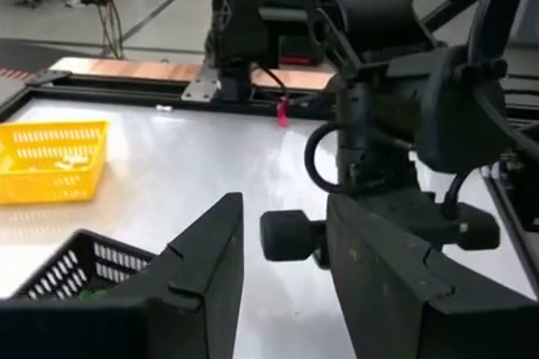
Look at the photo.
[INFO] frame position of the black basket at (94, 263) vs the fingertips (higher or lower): Lower
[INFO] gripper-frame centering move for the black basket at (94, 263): Left: 16.1 centimetres, down: 20.0 centimetres
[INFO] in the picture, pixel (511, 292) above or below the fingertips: Below
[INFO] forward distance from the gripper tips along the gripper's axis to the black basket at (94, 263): 24.9 centimetres
